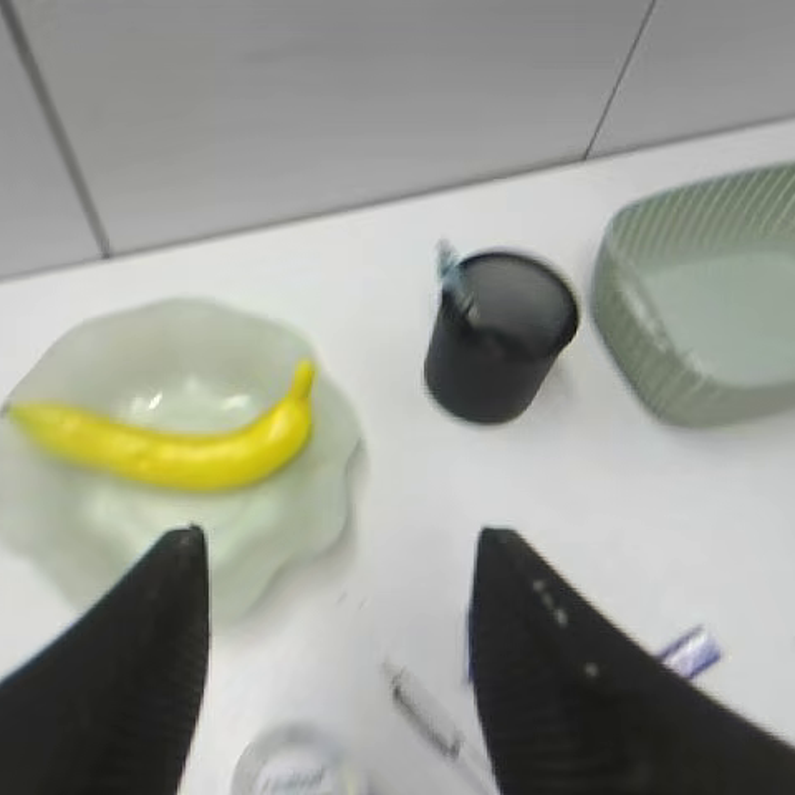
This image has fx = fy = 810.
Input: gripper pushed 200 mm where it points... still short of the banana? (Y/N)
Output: Y
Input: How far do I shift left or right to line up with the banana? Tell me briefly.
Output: Close to 78 mm to the left.
